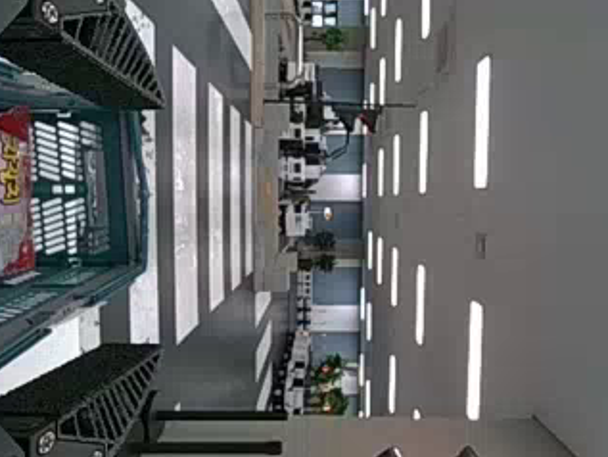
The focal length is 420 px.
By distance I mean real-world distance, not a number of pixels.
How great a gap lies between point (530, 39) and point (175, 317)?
345.8 cm

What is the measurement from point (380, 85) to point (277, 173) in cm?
455.0

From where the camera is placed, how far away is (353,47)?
43.688 feet

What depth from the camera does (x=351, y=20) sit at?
43.754ft

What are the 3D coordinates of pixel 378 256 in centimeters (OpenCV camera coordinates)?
(200.7, 74.2, 1107.1)

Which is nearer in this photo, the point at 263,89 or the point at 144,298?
the point at 144,298

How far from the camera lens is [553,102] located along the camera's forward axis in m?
2.81

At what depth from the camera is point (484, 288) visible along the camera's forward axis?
3.99 metres

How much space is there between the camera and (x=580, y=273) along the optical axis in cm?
247.6

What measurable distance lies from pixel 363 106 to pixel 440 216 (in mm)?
2129

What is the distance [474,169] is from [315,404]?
7820 mm

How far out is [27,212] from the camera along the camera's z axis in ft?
1.51

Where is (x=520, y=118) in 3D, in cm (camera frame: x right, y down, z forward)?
(174.4, -88.9, 326.4)

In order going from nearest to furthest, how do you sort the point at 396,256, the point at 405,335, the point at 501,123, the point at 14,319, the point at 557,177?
the point at 14,319 → the point at 557,177 → the point at 501,123 → the point at 405,335 → the point at 396,256

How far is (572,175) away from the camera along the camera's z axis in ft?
8.40

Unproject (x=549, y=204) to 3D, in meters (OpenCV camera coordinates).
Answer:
(1.723, -0.169, 2.841)

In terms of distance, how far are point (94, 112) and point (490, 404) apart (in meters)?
4.22

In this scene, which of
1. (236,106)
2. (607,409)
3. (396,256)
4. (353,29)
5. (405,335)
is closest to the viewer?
(607,409)

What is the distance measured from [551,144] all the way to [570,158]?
0.26 m

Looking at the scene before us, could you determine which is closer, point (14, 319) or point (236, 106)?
point (14, 319)

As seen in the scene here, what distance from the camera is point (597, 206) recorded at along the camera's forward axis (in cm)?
232.0

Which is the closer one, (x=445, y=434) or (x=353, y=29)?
(x=445, y=434)

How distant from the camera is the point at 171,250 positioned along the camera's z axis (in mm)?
3095
